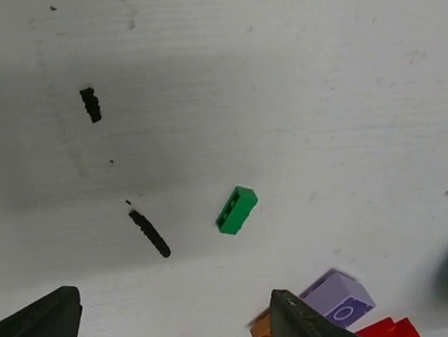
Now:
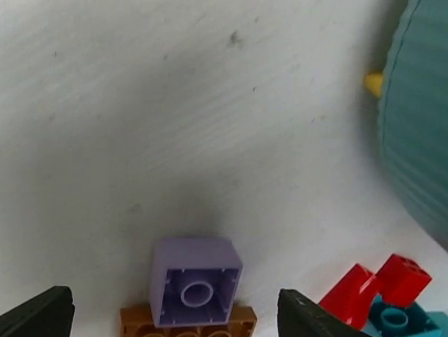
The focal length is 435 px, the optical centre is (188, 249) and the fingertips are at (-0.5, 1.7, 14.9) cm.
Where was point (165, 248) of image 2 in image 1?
[333, 278]
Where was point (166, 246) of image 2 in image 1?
[334, 278]
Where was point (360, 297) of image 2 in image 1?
[384, 336]
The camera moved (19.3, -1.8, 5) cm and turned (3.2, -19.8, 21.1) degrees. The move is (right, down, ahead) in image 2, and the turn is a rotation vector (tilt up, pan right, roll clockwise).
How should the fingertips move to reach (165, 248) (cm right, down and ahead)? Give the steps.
In image 1: (333, 278)
Lens distortion: small
With the camera's turn undone = (333, 278) rotated by (-3.2, 19.8, -21.1) degrees = (534, 214)
Parallax in x = 534 - 165 = 369 px
Pixels from centre = 534 - 188 = 346 px
Depth = (focal length * move right - pixels from centre * move ahead) / parallax = (435 * 19.3 - 346 * 5) / 369 = (8395.5 - 1730) / 369 = 6665.5 / 369 = 18.1 cm
Right of the camera = (x - centre x) * depth / focal length = (165 - 188) * 18.1 / 435 = -1.0 cm
Down from the camera = (y - centre y) * depth / focal length = (248 - 249) * 18.1 / 435 = 0.0 cm
Offset = (right, down, depth) - fingertips = (-1.0, 0.0, 18.1) - (-0.5, 1.7, 14.9) = (-0.5, -1.7, 3.2) cm
Between the fingers? no
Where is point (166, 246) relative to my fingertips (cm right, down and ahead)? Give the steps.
In image 1: (334, 278)
Lens distortion: small
With the camera's turn undone = (334, 278) rotated by (-3.2, 19.8, -21.1) degrees = (535, 213)
Parallax in x = 535 - 166 = 369 px
Pixels from centre = 535 - 188 = 347 px
Depth = (focal length * move right - pixels from centre * move ahead) / parallax = (435 * 19.3 - 347 * 5) / 369 = (8395.5 - 1735) / 369 = 6660.5 / 369 = 18.1 cm
Right of the camera = (x - centre x) * depth / focal length = (166 - 188) * 18.1 / 435 = -0.9 cm
Down from the camera = (y - centre y) * depth / focal length = (246 - 249) * 18.1 / 435 = -0.1 cm
Offset = (right, down, depth) - fingertips = (-0.9, -0.1, 18.1) - (-0.5, 1.7, 14.9) = (-0.4, -1.8, 3.2) cm
Between the fingers? no
